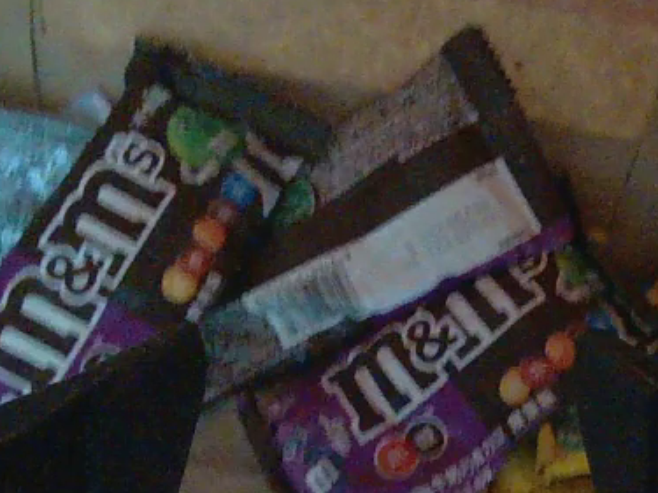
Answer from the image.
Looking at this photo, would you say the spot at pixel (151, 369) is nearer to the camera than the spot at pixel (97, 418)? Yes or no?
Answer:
no
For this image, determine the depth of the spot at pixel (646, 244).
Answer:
0.262 m
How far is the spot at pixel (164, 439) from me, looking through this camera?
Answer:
0.130 m
